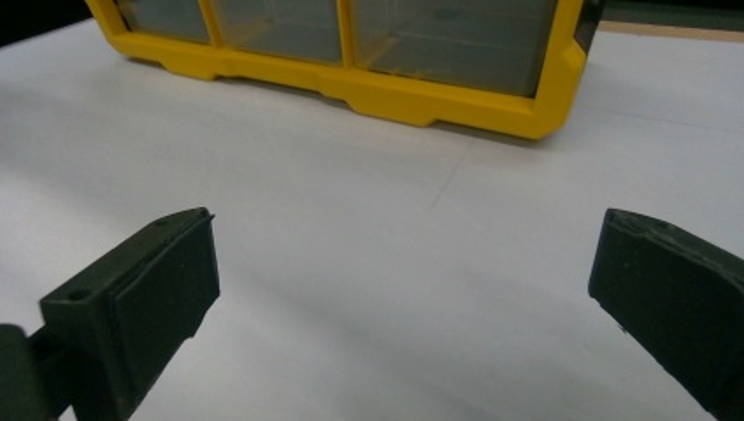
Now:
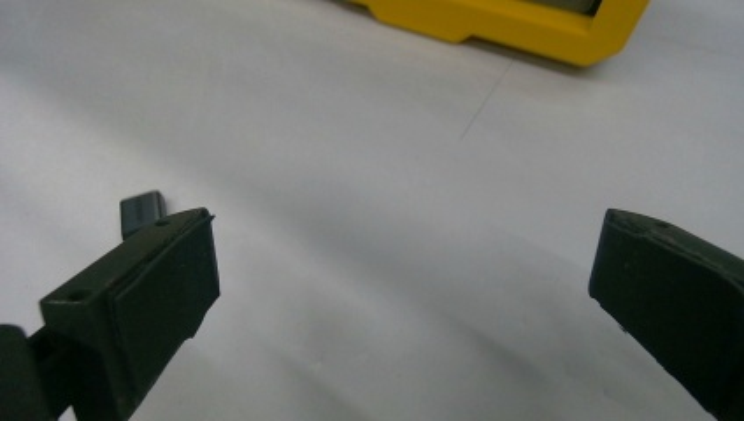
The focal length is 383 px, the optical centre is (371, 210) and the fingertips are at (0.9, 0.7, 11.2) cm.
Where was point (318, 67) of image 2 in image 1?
[302, 155]
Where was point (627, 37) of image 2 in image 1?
[566, 113]
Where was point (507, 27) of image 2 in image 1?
[465, 111]
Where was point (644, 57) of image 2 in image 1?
[591, 127]
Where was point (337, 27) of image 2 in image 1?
[320, 119]
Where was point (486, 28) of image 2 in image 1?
[448, 113]
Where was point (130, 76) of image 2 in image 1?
[136, 172]
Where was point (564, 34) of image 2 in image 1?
[512, 114]
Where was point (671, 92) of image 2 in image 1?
[616, 156]
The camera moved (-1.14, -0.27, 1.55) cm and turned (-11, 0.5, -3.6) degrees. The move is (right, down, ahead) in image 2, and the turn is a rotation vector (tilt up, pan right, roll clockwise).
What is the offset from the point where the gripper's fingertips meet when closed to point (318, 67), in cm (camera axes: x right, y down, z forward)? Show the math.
Match in image 1: (302, 155)
Lens distortion: small
Without the rotation = (302, 155) rotated by (11, -0.5, 3.6) degrees = (301, 72)
Shift in x = 301 - 318 = -17 px
Pixels from centre = 301 - 371 = -70 px
Depth = (focal length * move right - pixels from centre * move ahead) / shift = (383 * (-1.14) - (-70) * 1.55) / (-17) = (-436.62 - (-108.5)) / (-17) = -328.12 / (-17) = 19.3 cm
Right of the camera = (x - centre x) * depth / focal length = (318 - 371) * 19.3 / 383 = -2.7 cm
Down from the camera = (y - centre y) * depth / focal length = (67 - 210) * 19.3 / 383 = -7.2 cm
From the fingertips = (right, down, depth) - fingertips = (-2.7, -7.2, 19.3) - (0.9, 0.7, 11.2) = (-3.6, -7.9, 8.1) cm
Between the fingers? no
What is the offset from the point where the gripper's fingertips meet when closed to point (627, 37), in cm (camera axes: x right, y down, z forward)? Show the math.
Match in image 1: (566, 113)
Lens distortion: small
Without the rotation = (566, 113) rotated by (11, -0.5, 3.6) degrees = (583, 44)
Shift in x = 583 - 627 = -44 px
Pixels from centre = 583 - 371 = 212 px
Depth = (focal length * move right - pixels from centre * move ahead) / shift = (383 * (-1.14) - 212 * 1.55) / (-44) = (-436.62 - 328.6) / (-44) = -765.22 / (-44) = 17.4 cm
Right of the camera ≈ 11.8 cm
Down from the camera ≈ -7.9 cm
From the fingertips = (right, down, depth) - fingertips = (11.8, -7.9, 17.4) - (0.9, 0.7, 11.2) = (10.9, -8.6, 6.2) cm
Between the fingers? no
